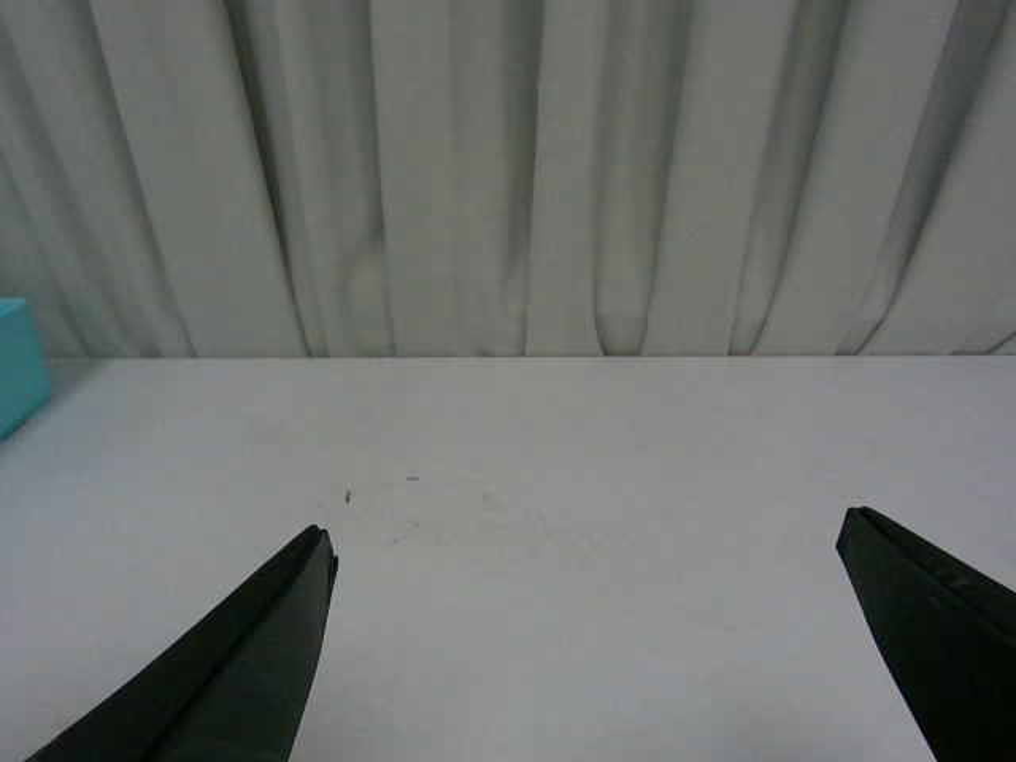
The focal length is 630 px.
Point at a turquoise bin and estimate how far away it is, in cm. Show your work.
Position in the image: (18, 367)
Edges: (26, 302), (26, 419)
Size in the image = 419 - 302 = 117 px
True size ~ 11.0 cm
Depth = focal length * true size / size in the image = 630 * 11.0 / 117 = 59.2 cm
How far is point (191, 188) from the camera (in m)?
0.542
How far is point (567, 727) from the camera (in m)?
0.342
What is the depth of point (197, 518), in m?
0.485
